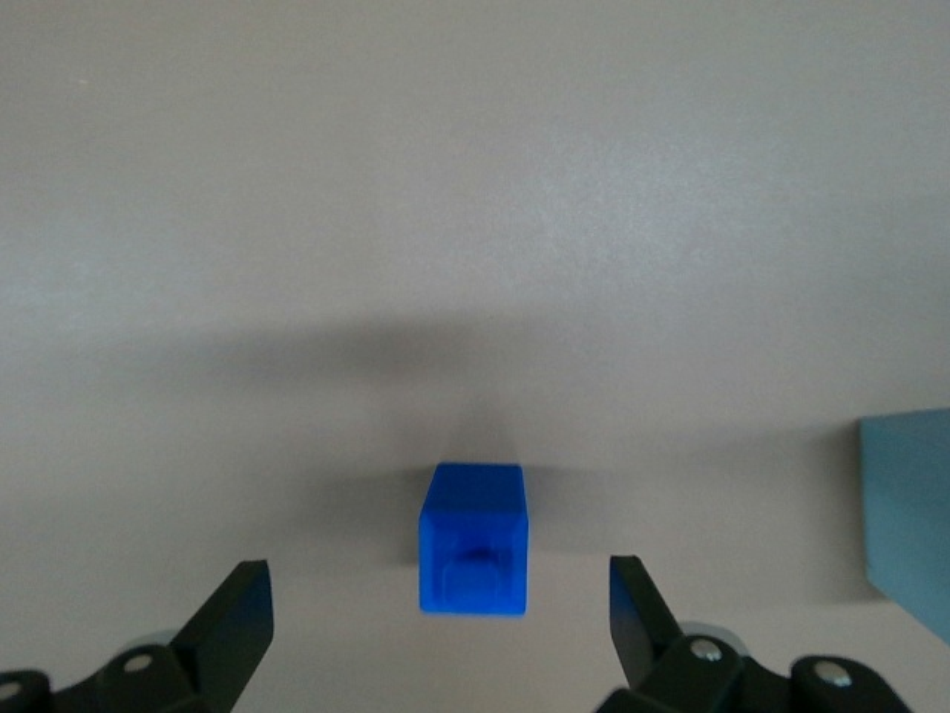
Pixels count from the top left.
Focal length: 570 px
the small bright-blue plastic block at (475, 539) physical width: 4.5cm
